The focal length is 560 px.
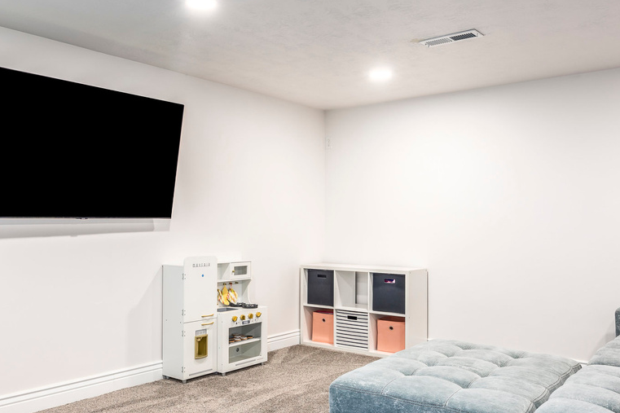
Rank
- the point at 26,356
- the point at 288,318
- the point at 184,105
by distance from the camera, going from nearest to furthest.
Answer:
the point at 26,356, the point at 184,105, the point at 288,318

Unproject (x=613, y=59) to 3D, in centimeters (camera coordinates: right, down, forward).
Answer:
(233, -112, 450)

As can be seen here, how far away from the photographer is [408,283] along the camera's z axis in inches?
206

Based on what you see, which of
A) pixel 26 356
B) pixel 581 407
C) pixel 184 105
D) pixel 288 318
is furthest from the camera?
pixel 288 318

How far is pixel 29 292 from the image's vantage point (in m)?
3.61

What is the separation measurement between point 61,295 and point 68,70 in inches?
63.1

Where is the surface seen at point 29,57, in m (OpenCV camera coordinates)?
(-1.89, -1.01, 3.66)

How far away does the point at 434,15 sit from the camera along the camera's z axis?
3.48 metres

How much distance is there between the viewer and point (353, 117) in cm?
612

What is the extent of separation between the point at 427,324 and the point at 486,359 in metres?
2.37

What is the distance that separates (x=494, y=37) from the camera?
3917 millimetres

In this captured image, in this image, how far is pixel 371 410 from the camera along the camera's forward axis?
2593mm

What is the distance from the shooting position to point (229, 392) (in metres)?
4.06

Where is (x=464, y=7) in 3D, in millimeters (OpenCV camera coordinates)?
(898, -1159, 3359)

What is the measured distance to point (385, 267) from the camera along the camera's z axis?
5633mm

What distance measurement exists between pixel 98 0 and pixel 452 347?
2.93 meters

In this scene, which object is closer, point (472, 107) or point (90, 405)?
point (90, 405)

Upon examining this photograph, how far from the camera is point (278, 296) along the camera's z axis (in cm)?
567

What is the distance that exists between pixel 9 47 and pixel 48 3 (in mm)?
627

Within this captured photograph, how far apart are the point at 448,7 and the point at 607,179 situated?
2366mm

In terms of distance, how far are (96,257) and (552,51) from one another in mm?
3687

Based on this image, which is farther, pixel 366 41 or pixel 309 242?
pixel 309 242
